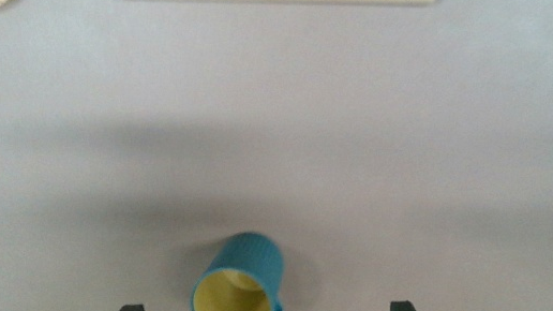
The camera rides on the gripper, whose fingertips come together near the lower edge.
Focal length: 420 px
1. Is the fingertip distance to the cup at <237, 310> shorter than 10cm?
No
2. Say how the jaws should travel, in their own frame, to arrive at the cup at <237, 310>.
5.1cm left, then 13.3cm down, then 26.0cm forward
